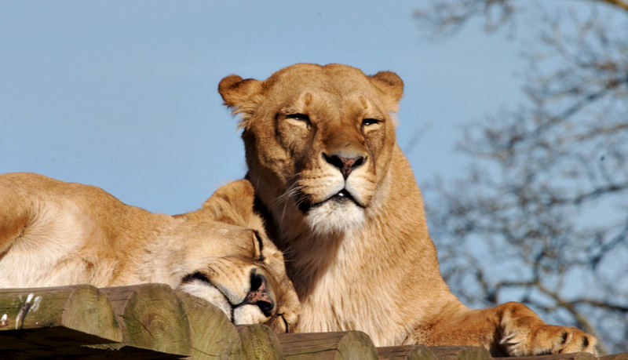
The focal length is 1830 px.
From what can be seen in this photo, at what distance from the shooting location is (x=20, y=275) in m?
6.74

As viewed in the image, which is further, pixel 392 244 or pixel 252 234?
pixel 392 244

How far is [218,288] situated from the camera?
6531 millimetres

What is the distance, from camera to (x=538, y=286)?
83.3ft

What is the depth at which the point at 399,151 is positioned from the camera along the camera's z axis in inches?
381

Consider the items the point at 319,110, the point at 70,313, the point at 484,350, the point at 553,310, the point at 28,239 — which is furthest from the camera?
the point at 553,310

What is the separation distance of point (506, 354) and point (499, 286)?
1864cm

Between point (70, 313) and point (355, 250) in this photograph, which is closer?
point (70, 313)

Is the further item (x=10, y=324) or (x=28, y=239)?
(x=28, y=239)

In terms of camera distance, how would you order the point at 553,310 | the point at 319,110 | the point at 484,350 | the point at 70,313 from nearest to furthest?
the point at 70,313, the point at 484,350, the point at 319,110, the point at 553,310

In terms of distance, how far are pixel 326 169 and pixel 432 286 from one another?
1.31 m

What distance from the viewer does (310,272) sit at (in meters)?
8.69

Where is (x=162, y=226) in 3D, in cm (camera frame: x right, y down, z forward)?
(-63, 19, 766)

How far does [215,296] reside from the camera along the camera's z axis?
21.3ft

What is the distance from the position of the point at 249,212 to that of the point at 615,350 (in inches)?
530

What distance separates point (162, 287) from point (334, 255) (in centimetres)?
470

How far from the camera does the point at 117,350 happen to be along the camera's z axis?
3.89 m

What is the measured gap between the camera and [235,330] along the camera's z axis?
4.43 m

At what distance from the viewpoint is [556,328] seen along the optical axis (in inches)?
276

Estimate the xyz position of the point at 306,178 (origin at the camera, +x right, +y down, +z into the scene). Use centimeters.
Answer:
(-3, -1, 801)

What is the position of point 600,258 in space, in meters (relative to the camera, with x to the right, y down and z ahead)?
(3.97, 1.09, 25.42)

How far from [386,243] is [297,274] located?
46cm

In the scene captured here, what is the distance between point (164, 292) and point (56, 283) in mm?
2897
